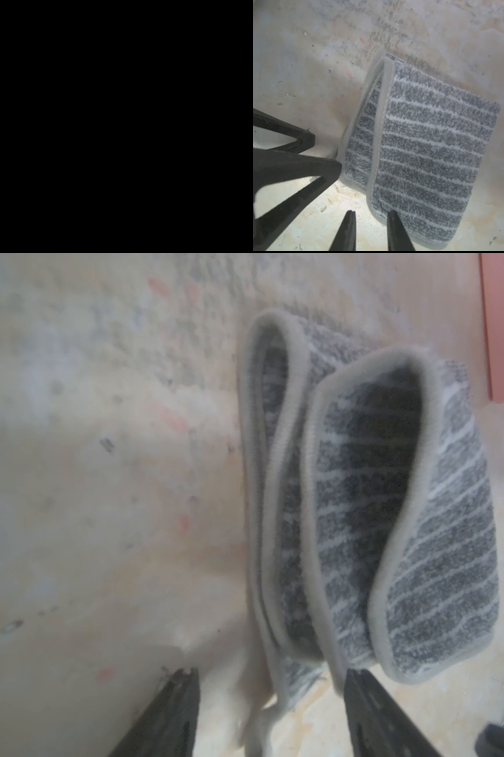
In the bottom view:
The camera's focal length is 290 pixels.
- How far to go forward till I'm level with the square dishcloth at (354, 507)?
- It's 0.026 metres.
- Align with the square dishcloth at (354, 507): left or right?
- Right!
